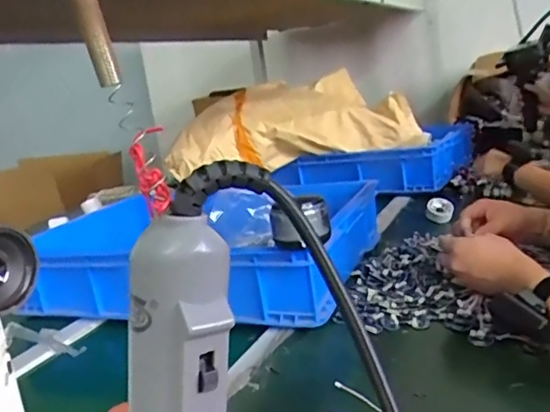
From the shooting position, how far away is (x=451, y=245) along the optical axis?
718 mm

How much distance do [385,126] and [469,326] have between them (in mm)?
841

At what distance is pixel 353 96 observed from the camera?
5.038 feet

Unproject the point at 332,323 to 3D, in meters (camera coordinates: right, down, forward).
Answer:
(0.081, 0.166, 0.768)

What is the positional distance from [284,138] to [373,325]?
801mm

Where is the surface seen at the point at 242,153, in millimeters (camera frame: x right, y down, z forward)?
(-86, -139, 1424)

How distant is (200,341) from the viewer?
6.67 inches

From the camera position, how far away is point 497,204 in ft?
2.646

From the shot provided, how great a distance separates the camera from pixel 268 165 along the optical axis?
1499 millimetres

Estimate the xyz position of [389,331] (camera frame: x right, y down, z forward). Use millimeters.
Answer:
(153, 168, 724)

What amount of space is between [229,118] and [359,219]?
0.618m

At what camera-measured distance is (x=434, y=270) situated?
837 mm

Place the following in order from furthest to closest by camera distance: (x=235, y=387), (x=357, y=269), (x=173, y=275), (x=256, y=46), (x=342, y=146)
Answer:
(x=256, y=46) → (x=342, y=146) → (x=357, y=269) → (x=235, y=387) → (x=173, y=275)

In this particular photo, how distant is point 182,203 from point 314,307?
22.89 inches

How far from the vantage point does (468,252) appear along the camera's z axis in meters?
0.705

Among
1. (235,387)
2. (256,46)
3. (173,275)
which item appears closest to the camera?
(173,275)

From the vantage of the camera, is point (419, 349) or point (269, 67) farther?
point (269, 67)

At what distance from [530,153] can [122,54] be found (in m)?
2.141

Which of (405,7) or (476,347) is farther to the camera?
(405,7)

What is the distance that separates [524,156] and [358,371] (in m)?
0.840

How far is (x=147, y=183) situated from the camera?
0.605 feet

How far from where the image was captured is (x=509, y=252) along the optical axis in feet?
2.263

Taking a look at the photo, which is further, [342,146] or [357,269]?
[342,146]
